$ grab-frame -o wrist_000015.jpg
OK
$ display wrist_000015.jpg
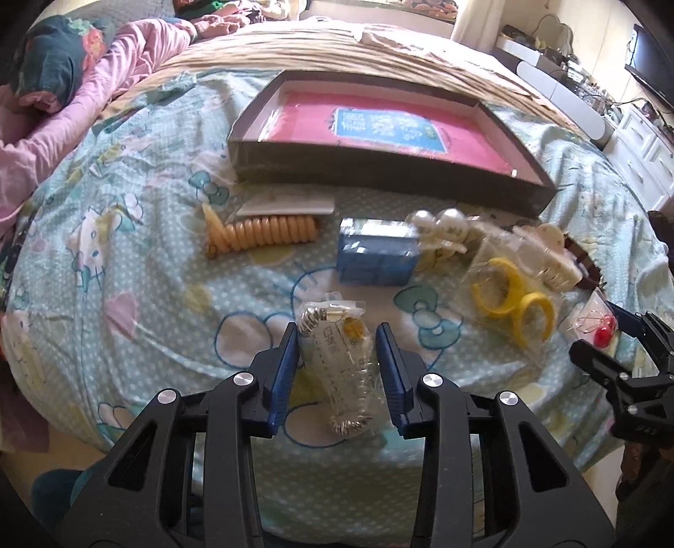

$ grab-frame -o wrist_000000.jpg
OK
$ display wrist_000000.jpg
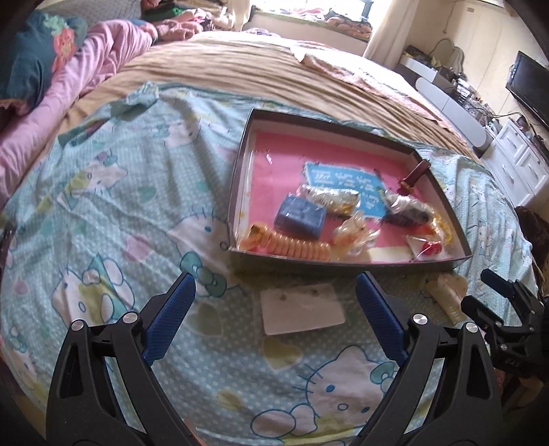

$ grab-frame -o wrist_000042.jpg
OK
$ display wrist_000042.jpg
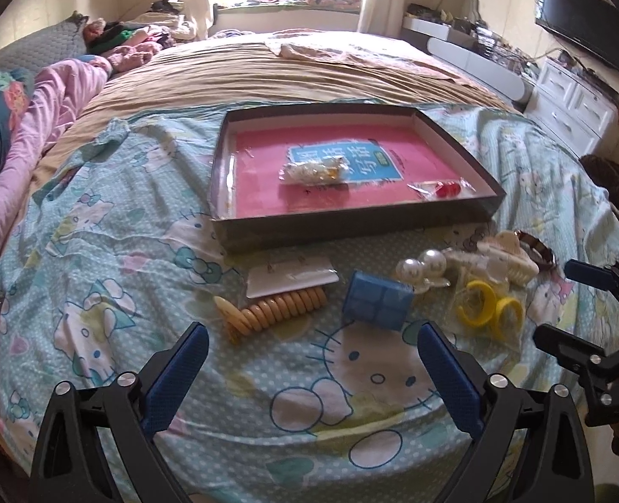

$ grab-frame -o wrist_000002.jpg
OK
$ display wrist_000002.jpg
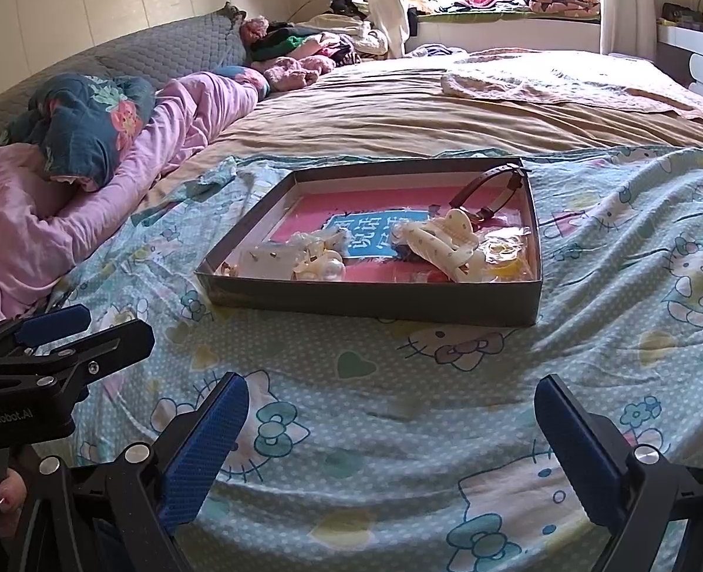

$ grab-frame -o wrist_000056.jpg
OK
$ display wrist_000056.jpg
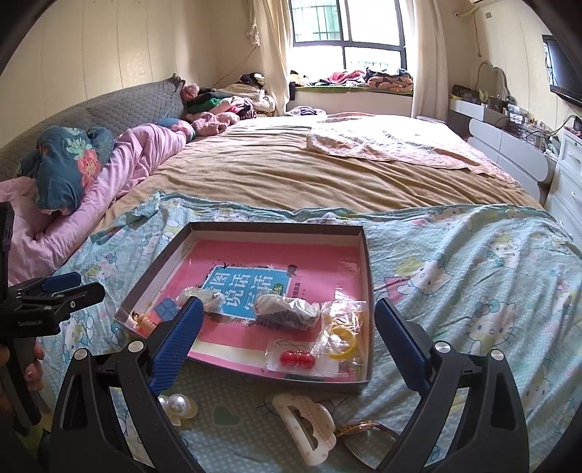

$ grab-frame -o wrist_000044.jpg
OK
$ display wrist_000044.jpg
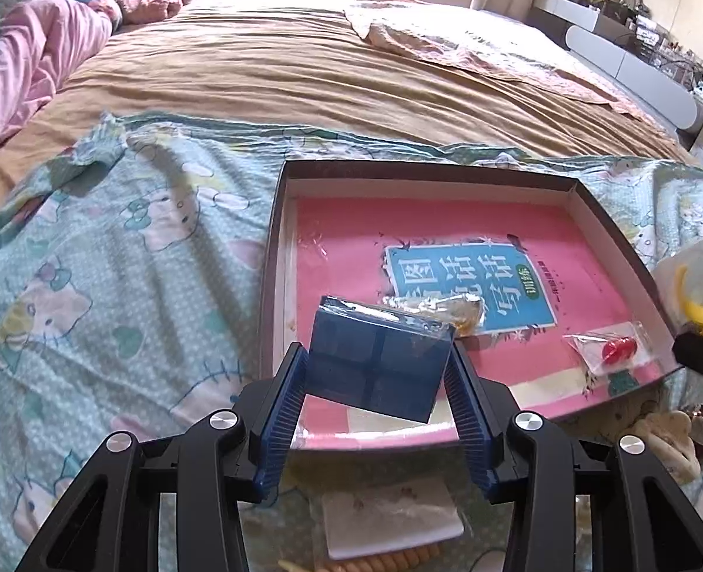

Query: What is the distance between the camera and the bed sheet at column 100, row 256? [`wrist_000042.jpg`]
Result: 20.3 centimeters
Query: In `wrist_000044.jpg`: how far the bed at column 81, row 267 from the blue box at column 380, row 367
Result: 27.1 centimeters
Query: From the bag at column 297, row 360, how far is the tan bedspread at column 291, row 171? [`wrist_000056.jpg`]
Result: 50.2 centimeters
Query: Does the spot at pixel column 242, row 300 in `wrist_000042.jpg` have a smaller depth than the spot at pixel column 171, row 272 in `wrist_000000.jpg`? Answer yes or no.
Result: No
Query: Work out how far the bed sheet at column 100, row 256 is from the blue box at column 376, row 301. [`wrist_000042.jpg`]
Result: 25.9 centimeters
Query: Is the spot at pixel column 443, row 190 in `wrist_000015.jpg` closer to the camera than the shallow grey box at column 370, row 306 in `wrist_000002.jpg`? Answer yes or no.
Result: Yes
